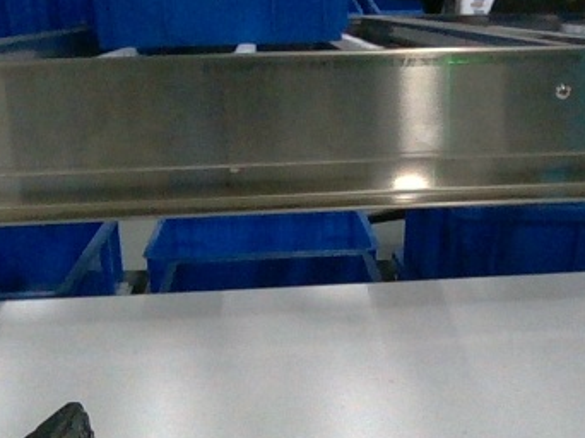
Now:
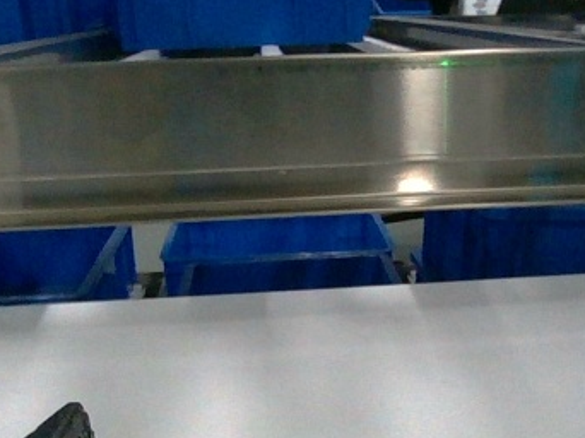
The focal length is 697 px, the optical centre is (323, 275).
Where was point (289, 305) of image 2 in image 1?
[246, 303]
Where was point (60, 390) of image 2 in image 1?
[6, 388]
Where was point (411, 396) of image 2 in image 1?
[357, 395]
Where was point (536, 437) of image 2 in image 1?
[478, 437]
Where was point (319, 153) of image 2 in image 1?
[268, 151]
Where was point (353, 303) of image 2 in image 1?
[309, 302]
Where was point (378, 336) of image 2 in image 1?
[331, 335]
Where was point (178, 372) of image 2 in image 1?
[127, 369]
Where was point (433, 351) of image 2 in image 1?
[384, 350]
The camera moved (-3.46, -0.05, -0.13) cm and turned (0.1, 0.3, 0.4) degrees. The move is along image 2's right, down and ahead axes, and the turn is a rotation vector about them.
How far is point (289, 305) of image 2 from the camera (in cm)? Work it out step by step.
Same point in image 1: (246, 303)
Lens distortion: small
Corrected for the turn = (246, 303) rotated by (-0.1, -0.3, -0.4) degrees = (242, 305)
Parallax in x = 242 − 289 = -47 px
Pixels from centre = 242 − 323 = -81 px
Depth = (focal length × move right − pixels from centre × move ahead) / parallax = (697 × (-3.46) − (-81) × (-0.13)) / (-47) = (-2411.62 − 10.53) / (-47) = -2422.15 / (-47) = 51.5 cm
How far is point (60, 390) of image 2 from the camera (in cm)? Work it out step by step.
Same point in image 1: (6, 388)
Lens distortion: small
Corrected for the turn = (6, 388) rotated by (-0.1, -0.3, -0.4) degrees = (2, 392)
Parallax in x = 2 − 60 = -58 px
Pixels from centre = 2 − 323 = -321 px
Depth = (focal length × move right − pixels from centre × move ahead) / parallax = (697 × (-3.46) − (-321) × (-0.13)) / (-58) = (-2411.62 − 41.73) / (-58) = -2453.35 / (-58) = 42.3 cm
